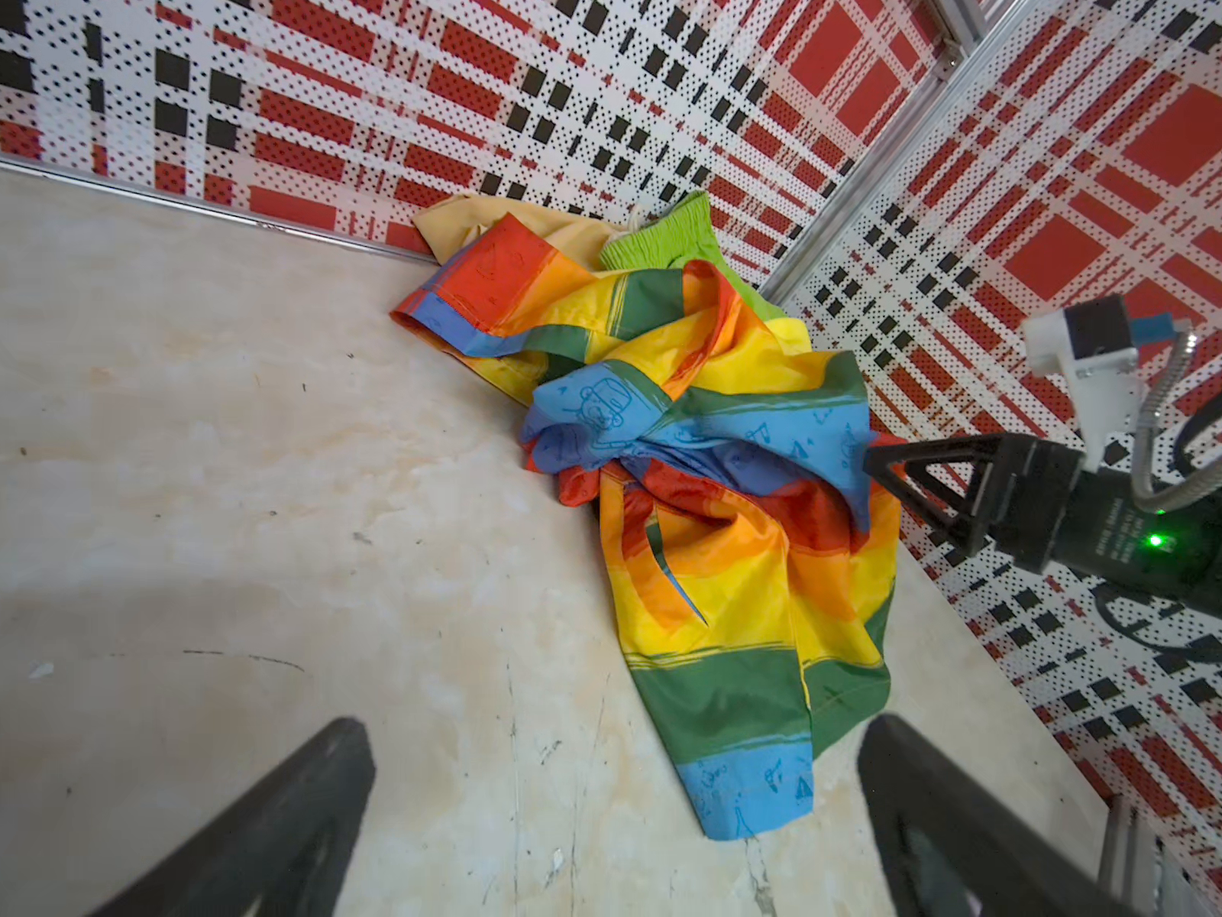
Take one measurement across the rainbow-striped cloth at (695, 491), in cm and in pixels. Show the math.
Actual span: about 21.3 cm
Edges: (603, 547), (864, 389)
Span in pixels = sqrt((864 - 603)^2 + (547 - 389)^2) = 305 px
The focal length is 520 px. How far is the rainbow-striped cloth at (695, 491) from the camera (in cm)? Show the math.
Depth = focal length * actual span / span in pixels = 520 * 21.3 / 305 = 36.3 cm
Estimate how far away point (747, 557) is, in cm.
36.0
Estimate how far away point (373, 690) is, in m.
0.249
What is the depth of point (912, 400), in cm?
72.7
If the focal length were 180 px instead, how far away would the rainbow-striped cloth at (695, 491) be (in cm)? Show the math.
Depth = focal length * actual span / span in pixels = 180 * 21.3 / 305 = 12.6 cm
